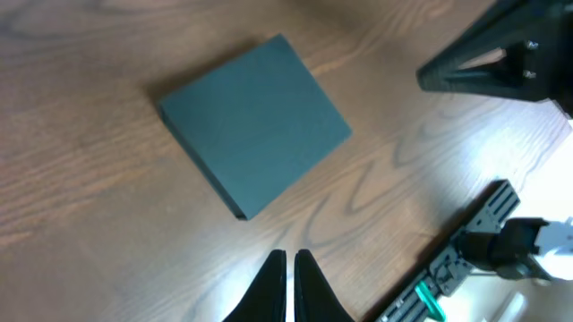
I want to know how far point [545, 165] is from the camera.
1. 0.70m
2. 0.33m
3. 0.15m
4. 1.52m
1
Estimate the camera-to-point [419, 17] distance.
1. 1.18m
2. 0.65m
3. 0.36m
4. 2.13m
2
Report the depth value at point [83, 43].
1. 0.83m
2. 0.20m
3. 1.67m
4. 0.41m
4
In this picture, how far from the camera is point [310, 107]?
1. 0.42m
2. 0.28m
1
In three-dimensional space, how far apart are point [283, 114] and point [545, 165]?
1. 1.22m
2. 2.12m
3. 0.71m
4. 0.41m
3
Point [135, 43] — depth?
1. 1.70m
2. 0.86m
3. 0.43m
3
